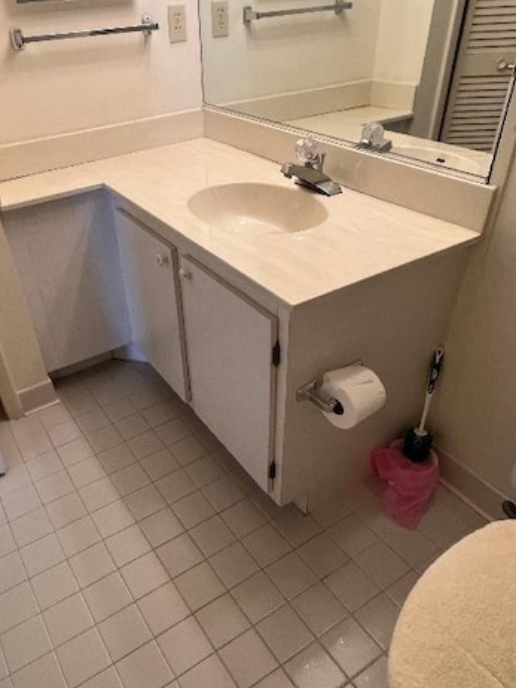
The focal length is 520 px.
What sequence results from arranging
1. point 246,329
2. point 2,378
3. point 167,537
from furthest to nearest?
point 2,378 → point 167,537 → point 246,329

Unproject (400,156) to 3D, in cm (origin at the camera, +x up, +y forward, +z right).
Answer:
(48, 140, 36)

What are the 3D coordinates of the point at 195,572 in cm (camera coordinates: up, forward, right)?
(-61, 136, -17)

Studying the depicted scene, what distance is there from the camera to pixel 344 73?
1743mm

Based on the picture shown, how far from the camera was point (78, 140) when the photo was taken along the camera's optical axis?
5.56 ft

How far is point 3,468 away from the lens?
1.58 meters

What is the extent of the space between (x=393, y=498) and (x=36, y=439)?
3.86 ft

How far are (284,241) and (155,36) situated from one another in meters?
1.02

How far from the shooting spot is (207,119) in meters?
1.96

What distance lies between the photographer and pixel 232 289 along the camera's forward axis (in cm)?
118

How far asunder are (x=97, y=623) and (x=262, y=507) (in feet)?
1.78

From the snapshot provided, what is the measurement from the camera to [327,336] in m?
1.14

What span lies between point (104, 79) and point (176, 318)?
34.2 inches

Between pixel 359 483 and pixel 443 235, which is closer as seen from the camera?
pixel 443 235

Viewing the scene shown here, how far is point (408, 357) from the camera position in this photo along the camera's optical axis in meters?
1.39

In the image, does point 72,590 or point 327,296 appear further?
point 72,590

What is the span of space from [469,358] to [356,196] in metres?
0.53

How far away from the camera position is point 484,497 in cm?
153

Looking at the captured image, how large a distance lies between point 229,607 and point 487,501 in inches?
30.6

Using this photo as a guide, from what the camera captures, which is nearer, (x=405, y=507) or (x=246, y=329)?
(x=246, y=329)

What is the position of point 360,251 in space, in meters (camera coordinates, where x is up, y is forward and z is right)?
(0.20, 1.19, 0.22)

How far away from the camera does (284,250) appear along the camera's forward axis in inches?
46.9

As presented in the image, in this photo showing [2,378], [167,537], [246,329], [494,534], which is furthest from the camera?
[2,378]
